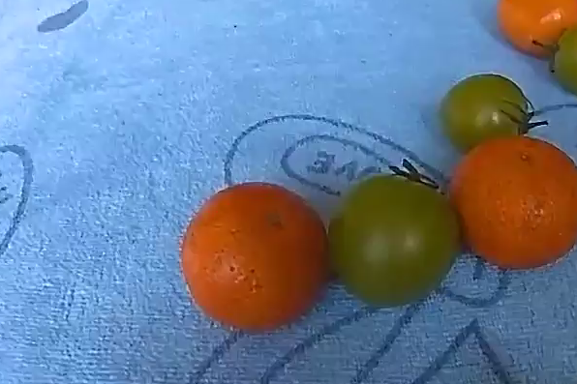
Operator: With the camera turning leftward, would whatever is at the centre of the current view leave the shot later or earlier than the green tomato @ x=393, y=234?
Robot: later
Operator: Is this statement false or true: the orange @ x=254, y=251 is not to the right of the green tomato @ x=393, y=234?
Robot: true
